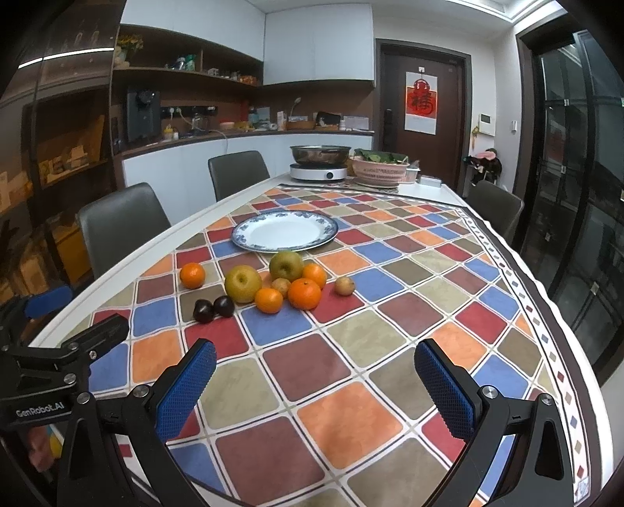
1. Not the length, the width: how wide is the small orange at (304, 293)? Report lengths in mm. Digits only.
40
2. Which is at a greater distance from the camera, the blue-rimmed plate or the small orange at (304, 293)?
blue-rimmed plate
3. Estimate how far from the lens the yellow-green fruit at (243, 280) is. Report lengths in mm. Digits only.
282
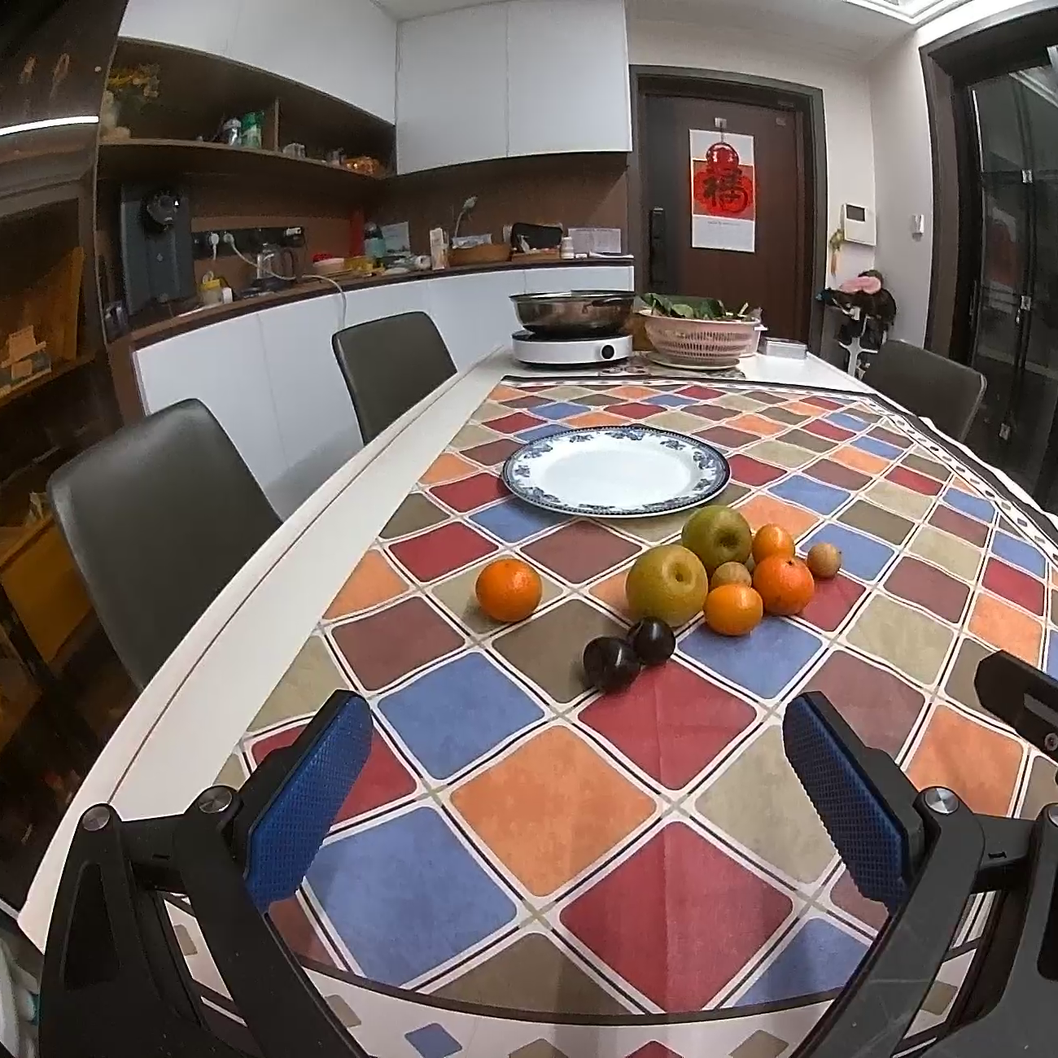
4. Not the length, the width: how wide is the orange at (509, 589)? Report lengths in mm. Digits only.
39
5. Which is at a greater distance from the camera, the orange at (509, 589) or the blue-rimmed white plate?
blue-rimmed white plate
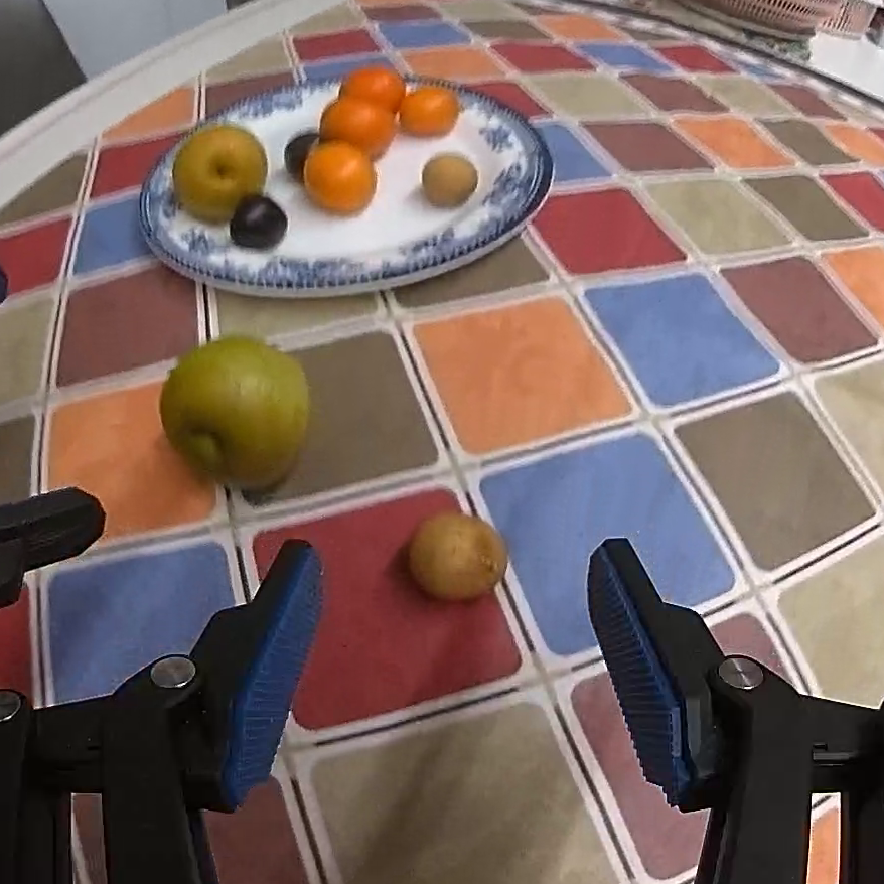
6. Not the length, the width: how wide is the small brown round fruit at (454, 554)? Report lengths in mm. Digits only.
28
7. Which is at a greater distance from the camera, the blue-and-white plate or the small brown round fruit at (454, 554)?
blue-and-white plate
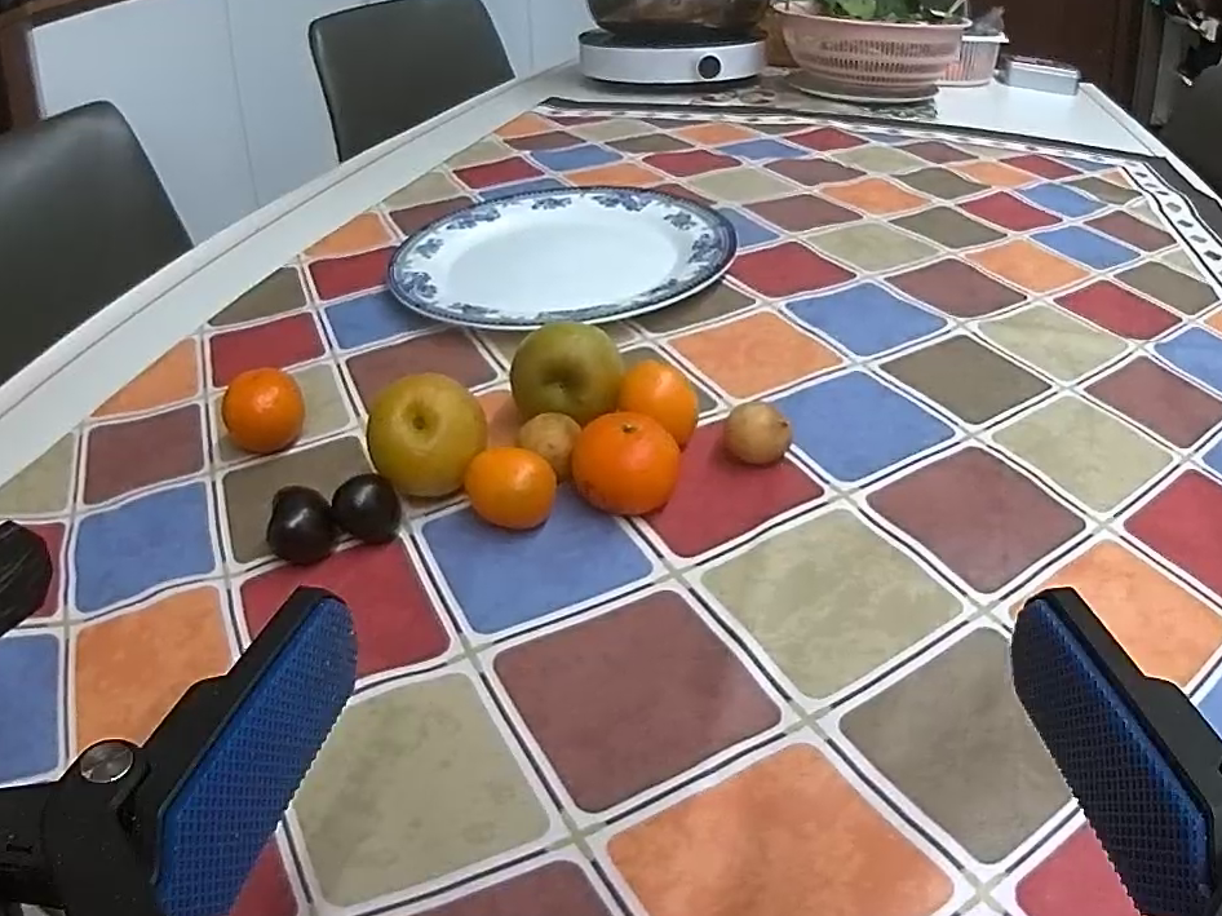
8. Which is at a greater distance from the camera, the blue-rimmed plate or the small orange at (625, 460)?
blue-rimmed plate
